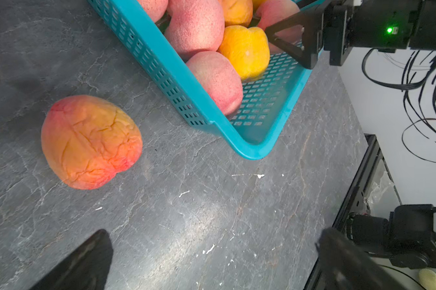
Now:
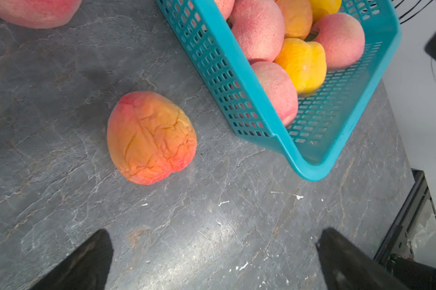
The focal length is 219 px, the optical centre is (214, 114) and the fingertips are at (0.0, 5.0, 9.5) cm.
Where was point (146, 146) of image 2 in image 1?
[83, 150]
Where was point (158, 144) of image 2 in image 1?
[95, 147]
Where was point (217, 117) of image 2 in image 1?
[169, 111]
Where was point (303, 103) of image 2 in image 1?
[252, 87]
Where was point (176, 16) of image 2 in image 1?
[109, 14]
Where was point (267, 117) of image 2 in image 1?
[203, 107]
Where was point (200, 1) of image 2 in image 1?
[119, 0]
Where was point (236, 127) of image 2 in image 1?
[188, 118]
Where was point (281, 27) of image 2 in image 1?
[219, 15]
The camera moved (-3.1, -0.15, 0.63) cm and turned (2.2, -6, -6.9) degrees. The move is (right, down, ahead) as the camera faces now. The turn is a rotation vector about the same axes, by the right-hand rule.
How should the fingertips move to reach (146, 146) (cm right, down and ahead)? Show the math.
Same point in image 1: (83, 150)
Lens distortion: small
Without the rotation = (83, 150) rotated by (-2.2, 6, 6.9) degrees = (108, 143)
Shift in x = 108 - 146 = -38 px
Pixels from centre = 108 - 214 = -106 px
Depth = (focal length * move right - pixels from centre * move ahead) / shift = (219 * (-3.1) - (-106) * 0.63) / (-38) = (-678.9 - (-66.78)) / (-38) = -612.12 / (-38) = 16.1 cm
Right of the camera ~ -5.0 cm
Down from the camera ~ 2.2 cm
Offset = (right, down, depth) - fingertips = (-5.0, 2.2, 16.1) - (0.0, 5.0, 9.5) = (-5.0, -2.8, 6.6) cm
If I closed now, would that point be between the fingertips? no
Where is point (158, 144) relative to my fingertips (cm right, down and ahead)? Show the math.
Same point in image 1: (95, 147)
Lens distortion: small
Without the rotation = (95, 147) rotated by (-2.2, 6, 6.9) degrees = (119, 141)
Shift in x = 119 - 158 = -39 px
Pixels from centre = 119 - 214 = -95 px
Depth = (focal length * move right - pixels from centre * move ahead) / shift = (219 * (-3.1) - (-95) * 0.63) / (-39) = (-678.9 - (-59.85)) / (-39) = -619.05 / (-39) = 15.9 cm
Right of the camera ~ -4.0 cm
Down from the camera ~ 2.0 cm
Offset = (right, down, depth) - fingertips = (-4.0, 2.0, 15.9) - (0.0, 5.0, 9.5) = (-4.0, -3.0, 6.4) cm
If I closed now, would that point be between the fingertips? no
